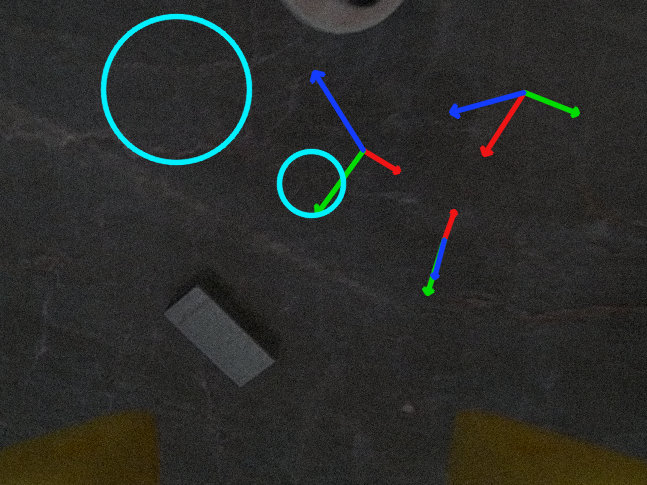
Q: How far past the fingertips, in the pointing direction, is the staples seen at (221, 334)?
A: approx. 5.8 centimeters
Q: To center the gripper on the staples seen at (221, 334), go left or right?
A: left
